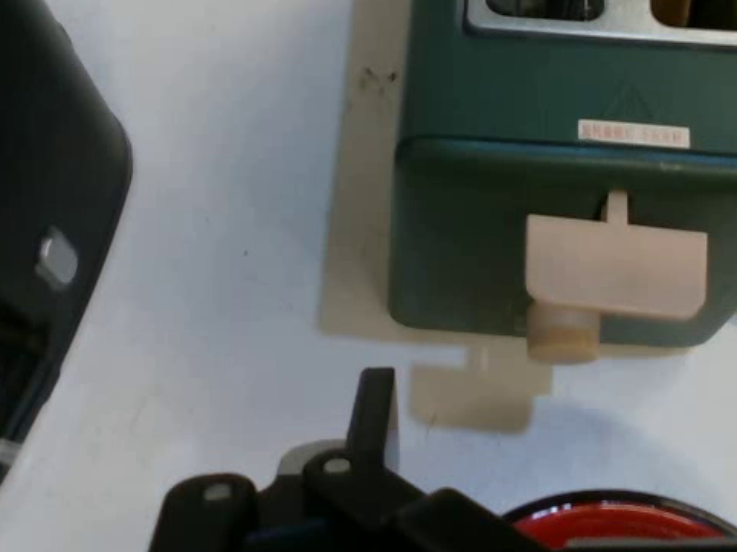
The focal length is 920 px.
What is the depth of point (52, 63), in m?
0.341
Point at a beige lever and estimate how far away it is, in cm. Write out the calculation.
Location: (614, 266)
Edges: (527, 280), (705, 272)
Size in pixels = √((705 − 527)² + (280 − 272)²) = 178 px
Actual size ≈ 4.8 cm
Depth = focal length × actual size ÷ size in pixels = 920 × 4.8 ÷ 178 = 24.8 cm
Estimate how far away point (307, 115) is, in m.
0.437
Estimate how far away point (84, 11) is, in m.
0.458
